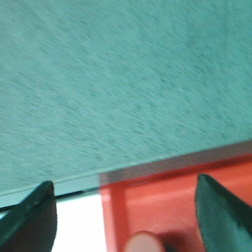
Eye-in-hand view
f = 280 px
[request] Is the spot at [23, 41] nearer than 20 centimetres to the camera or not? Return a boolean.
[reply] False
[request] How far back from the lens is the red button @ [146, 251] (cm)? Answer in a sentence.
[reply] In this image, the depth of the red button @ [146, 251] is roughly 24.4 centimetres.
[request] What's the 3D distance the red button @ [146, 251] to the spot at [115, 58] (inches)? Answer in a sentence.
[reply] The Euclidean distance from the red button @ [146, 251] to the spot at [115, 58] measures 8.3 inches.
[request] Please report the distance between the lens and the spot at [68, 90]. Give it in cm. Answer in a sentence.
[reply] In camera coordinates, the spot at [68, 90] has a depth of 33.1 centimetres.
